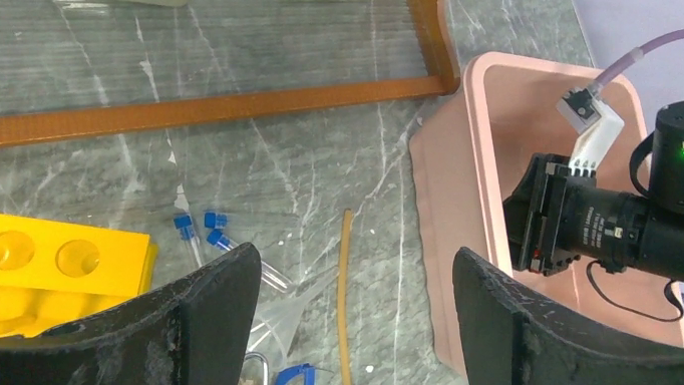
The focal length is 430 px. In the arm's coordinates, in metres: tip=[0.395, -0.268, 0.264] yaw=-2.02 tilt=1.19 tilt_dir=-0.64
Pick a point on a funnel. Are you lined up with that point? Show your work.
Funnel: at (278, 315)
Spot straight below the gripper: (235, 290)
Gap right in the picture ~ 0.038 m
Gap up in the picture ~ -0.019 m
Picture right, in the arm's axes = (cos(yaw), sin(yaw)) = (cos(-2.02), sin(-2.02)) = (-0.434, -0.901)
Picture up, in the arm's axes = (-sin(yaw), cos(yaw)) = (0.901, -0.434)
Move = gap right * picture right + gap up * picture up = 0.038 * (-0.434, -0.901) + (-0.019) * (0.901, -0.434) = (-0.034, -0.026) m
New position = tip + move = (0.395, -0.268) + (-0.034, -0.026) = (0.361, -0.294) m
Length of the move = sqrt((-0.034)**2 + (-0.026)**2) = 0.043 m
Lined up (within 0.02 m)? 0.043 >= 0.02, so no
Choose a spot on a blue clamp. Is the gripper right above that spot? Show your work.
Blue clamp: at (290, 373)
Spot straight below the gripper: (235, 290)
Gap right in the picture ~ 0.046 m
Gap up in the picture ~ -0.066 m
Picture right, in the arm's axes = (cos(yaw), sin(yaw)) = (cos(-2.02), sin(-2.02)) = (-0.434, -0.901)
Picture up, in the arm's axes = (-sin(yaw), cos(yaw)) = (0.901, -0.434)
Move = gap right * picture right + gap up * picture up = 0.046 * (-0.434, -0.901) + (-0.066) * (0.901, -0.434) = (-0.079, -0.013) m
New position = tip + move = (0.395, -0.268) + (-0.079, -0.013) = (0.316, -0.281) m
Length of the move = sqrt((-0.079)**2 + (-0.013)**2) = 0.080 m
Lined up (within 0.02 m)? 0.080 >= 0.02, so no
